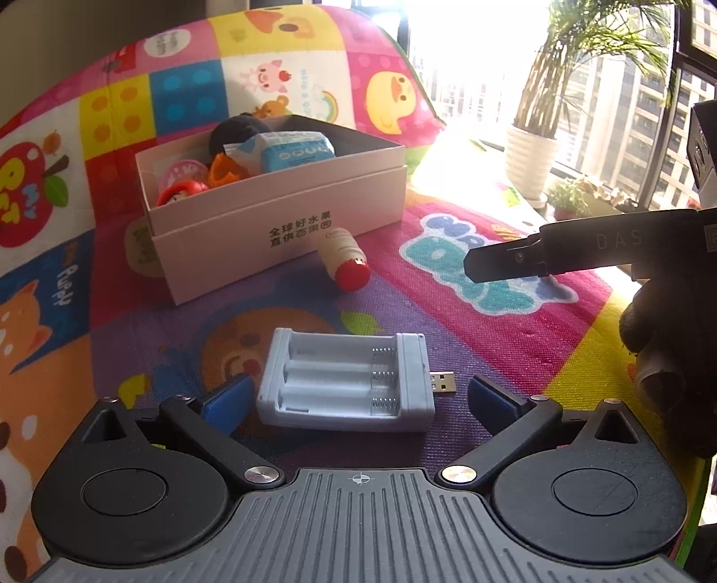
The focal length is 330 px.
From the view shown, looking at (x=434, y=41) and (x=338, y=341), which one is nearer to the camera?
(x=338, y=341)

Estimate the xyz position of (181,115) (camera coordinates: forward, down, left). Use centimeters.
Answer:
(33.1, -22.4, 21.9)

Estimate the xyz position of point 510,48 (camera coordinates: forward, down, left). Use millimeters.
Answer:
(1565, -1612, -991)

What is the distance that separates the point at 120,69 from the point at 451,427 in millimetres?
517

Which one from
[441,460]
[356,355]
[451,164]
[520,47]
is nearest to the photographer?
[441,460]

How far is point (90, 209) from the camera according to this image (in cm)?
29.2

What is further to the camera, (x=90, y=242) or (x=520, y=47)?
(x=520, y=47)

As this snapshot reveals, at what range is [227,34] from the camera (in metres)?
0.340

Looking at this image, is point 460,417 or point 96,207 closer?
point 460,417

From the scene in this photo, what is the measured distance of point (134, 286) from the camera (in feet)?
0.697

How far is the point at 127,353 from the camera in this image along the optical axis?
16.5 centimetres

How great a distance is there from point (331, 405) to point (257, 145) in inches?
8.61

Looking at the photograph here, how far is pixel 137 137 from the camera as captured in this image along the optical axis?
0.306 m

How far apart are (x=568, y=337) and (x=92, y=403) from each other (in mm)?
285

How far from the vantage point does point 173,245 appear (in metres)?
0.173

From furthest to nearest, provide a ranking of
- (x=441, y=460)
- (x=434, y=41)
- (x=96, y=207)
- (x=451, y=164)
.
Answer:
(x=434, y=41) → (x=451, y=164) → (x=96, y=207) → (x=441, y=460)

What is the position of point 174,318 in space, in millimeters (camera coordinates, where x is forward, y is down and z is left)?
(189, 14, 116)

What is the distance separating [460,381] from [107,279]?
26.9 cm

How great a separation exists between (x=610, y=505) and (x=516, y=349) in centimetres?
14.5

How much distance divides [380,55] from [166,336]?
1.775 ft

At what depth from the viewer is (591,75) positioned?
1190 millimetres

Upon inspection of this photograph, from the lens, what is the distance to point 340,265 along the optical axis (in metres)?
0.200

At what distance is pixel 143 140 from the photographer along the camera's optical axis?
31.2 cm
